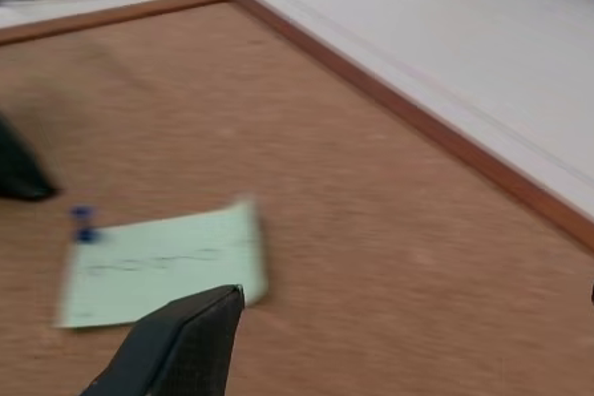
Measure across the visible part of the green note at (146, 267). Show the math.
Real span ≈ 7.1 cm
Opposite edges: (65, 281), (261, 249)
Span in the image = √((261 − 65)² + (281 − 249)²) = 199 px
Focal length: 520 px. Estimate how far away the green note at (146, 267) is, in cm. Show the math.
Distance = focal length × real span / span in the image = 520 × 7.1 / 199 = 18.6 cm
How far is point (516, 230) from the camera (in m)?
0.230
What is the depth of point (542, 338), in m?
0.191
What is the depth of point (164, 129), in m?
0.256
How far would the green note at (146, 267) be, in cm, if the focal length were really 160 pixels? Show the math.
Distance = focal length × real span / span in the image = 160 × 7.1 / 199 = 5.7 cm
